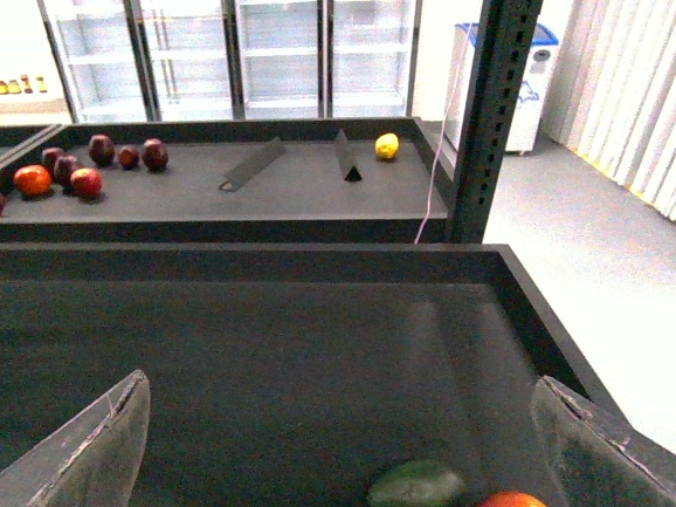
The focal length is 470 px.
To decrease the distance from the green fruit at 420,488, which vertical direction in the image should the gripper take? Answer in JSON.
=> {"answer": "down"}
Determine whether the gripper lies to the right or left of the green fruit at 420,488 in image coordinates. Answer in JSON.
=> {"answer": "left"}
